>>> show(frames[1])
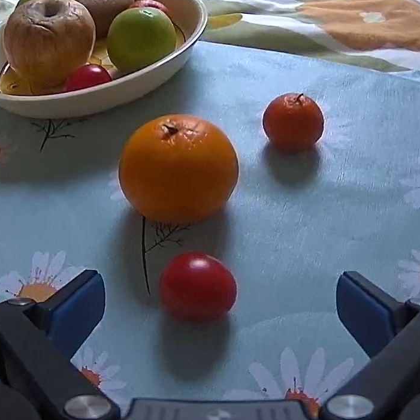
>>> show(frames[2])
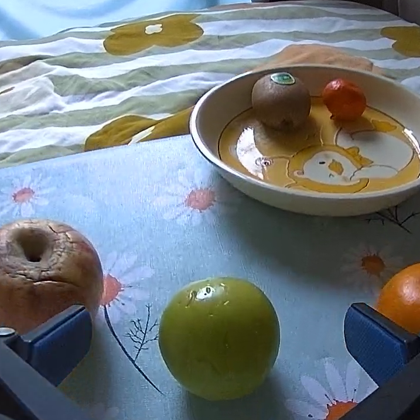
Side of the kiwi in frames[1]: left.
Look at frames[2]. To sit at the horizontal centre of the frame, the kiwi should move left.
